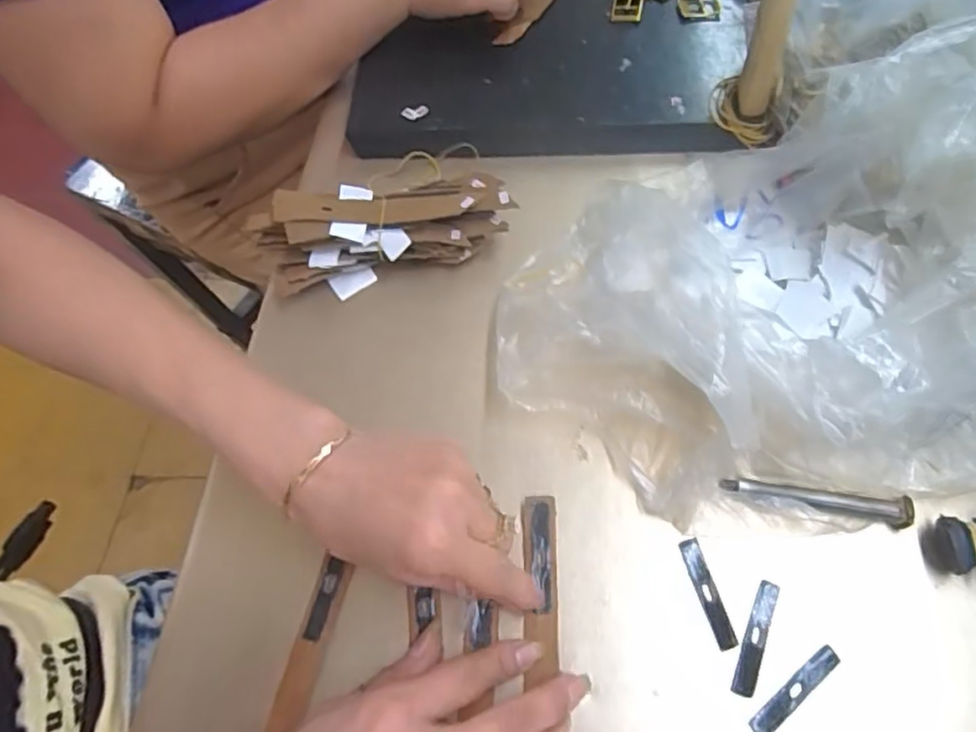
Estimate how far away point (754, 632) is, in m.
0.308
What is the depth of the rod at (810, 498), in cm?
33.6
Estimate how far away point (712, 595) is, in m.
0.318
